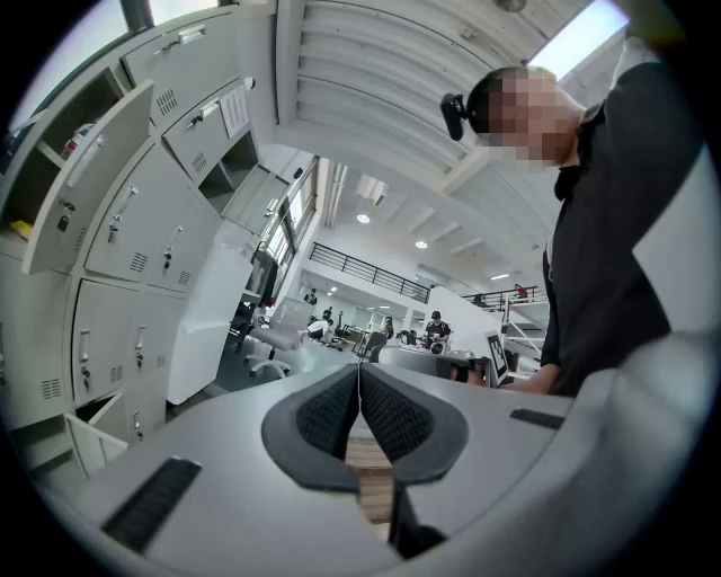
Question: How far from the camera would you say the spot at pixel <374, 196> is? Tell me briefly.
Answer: The camera is 15.5 ft from the spot at pixel <374, 196>.

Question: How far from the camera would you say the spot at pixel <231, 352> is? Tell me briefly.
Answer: The camera is 6.0 ft from the spot at pixel <231, 352>.

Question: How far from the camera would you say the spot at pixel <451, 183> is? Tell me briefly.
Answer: The camera is 5.1 ft from the spot at pixel <451, 183>.

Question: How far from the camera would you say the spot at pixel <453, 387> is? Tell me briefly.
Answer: The camera is 0.2 ft from the spot at pixel <453, 387>.

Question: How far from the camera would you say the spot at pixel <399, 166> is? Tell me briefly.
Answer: The camera is 5.2 ft from the spot at pixel <399, 166>.

